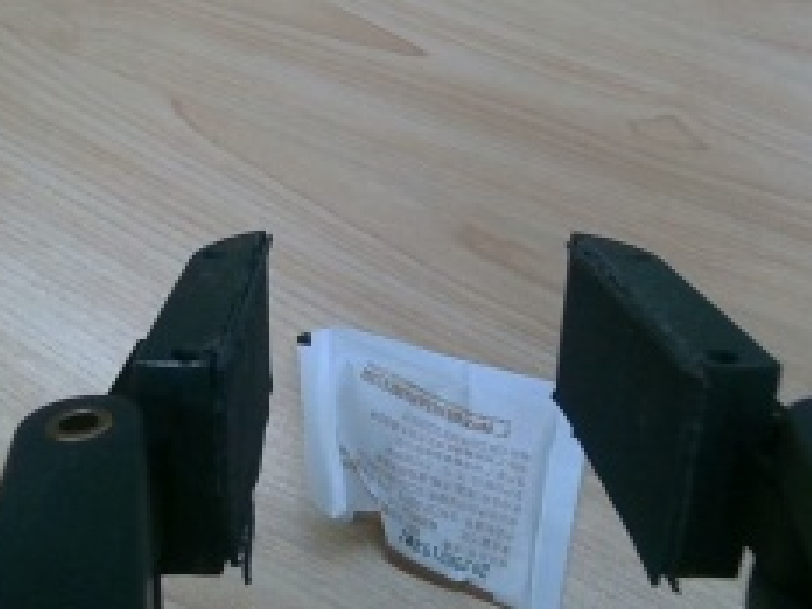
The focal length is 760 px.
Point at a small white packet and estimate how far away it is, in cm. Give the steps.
Position in the image: (442, 446)
Endpoints: (304, 437), (575, 510)
Size in pixels = √((575 − 304)² + (510 − 437)²) = 281 px
Physical size ≈ 6.0 cm
Depth = focal length × physical size ÷ size in pixels = 760 × 6.0 ÷ 281 = 16.2 cm
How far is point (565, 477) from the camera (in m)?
0.163
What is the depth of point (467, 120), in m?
0.215
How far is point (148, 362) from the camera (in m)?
0.073
